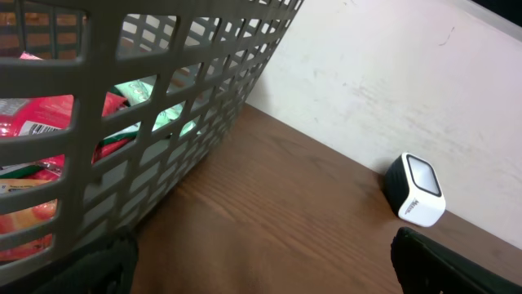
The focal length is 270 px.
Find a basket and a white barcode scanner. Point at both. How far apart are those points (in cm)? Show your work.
Basket: pixel (99, 45), depth: about 6.9 cm
White barcode scanner: pixel (412, 191), depth: about 47.5 cm
Offset across the image: about 33.0 cm
Depth offset = 47.5 - 6.9 = 40.6 cm
Distance = sqrt(offset across the image^2 + depth offset^2) = sqrt(33.0^2 + 40.6^2) = 52.3 cm
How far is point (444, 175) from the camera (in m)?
0.598
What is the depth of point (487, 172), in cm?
57.4
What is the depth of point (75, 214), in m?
0.106
